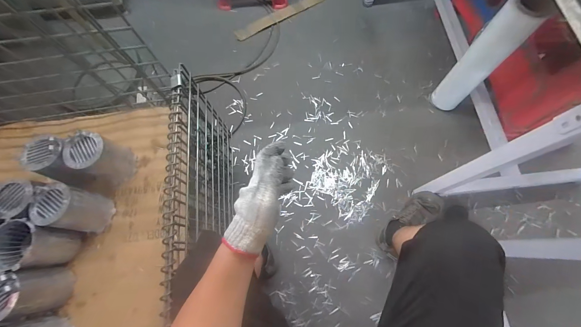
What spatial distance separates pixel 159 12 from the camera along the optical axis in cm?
113.9

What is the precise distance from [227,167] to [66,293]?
1.650ft

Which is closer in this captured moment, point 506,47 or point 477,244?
point 477,244

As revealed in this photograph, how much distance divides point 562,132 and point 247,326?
0.618 m

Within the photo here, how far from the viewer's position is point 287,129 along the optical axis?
111.2 cm

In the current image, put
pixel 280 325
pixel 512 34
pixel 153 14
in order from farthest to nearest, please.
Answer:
pixel 153 14 → pixel 512 34 → pixel 280 325

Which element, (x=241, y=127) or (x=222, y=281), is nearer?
(x=222, y=281)

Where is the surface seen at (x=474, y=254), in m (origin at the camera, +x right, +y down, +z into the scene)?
(0.317, 0.157, 0.435)

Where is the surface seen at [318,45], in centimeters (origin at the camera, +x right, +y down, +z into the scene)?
(14.0, -58.4, 125.1)

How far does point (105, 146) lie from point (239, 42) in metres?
0.929

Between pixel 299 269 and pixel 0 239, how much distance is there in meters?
0.760

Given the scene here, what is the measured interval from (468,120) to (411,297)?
86.7 cm

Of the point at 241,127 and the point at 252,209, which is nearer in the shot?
the point at 252,209

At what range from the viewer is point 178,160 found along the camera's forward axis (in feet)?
1.831

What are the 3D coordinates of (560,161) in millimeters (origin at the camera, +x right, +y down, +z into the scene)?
(1037, -9, 970)

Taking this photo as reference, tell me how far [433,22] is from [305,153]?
2.830ft

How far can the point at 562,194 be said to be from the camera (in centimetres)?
95.1

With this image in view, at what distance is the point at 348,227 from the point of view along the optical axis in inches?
37.63

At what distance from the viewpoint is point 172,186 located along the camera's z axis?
0.512m

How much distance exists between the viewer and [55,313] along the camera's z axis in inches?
20.43

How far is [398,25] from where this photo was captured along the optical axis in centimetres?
122.4

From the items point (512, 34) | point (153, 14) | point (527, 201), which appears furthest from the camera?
point (153, 14)

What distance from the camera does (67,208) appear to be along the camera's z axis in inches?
19.26
